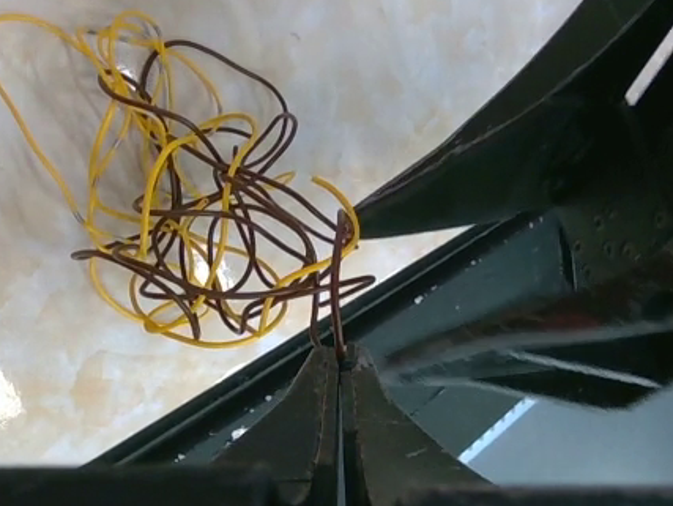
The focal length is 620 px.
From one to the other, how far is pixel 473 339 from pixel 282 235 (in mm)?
130

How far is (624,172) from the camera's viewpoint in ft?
0.61

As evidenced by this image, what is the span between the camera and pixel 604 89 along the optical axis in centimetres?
17.6

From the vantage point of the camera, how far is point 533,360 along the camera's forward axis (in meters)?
0.17

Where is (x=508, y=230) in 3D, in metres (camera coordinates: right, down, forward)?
(0.104, -0.013, 0.375)

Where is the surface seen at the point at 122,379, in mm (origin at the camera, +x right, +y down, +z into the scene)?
(-85, 50, 240)

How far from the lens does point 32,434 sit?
22.2 centimetres

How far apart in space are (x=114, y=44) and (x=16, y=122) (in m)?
0.04

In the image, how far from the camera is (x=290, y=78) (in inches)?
10.32

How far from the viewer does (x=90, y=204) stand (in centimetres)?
22.1

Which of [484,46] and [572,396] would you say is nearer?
[572,396]

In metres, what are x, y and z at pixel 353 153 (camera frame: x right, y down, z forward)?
(0.008, -0.046, 0.290)

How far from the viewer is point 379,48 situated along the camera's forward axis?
0.944 feet

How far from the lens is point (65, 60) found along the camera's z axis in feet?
0.68

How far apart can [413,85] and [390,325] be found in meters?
0.12

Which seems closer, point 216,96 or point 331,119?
point 216,96

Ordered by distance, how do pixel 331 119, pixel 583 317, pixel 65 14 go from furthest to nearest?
pixel 331 119 → pixel 65 14 → pixel 583 317

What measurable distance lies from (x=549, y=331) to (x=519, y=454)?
303 mm

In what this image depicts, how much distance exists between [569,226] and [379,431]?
5.92 inches

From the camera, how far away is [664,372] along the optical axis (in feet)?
0.55

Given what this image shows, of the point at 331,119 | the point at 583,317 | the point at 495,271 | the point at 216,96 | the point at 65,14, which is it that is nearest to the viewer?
the point at 583,317

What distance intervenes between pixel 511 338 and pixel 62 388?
0.541 feet
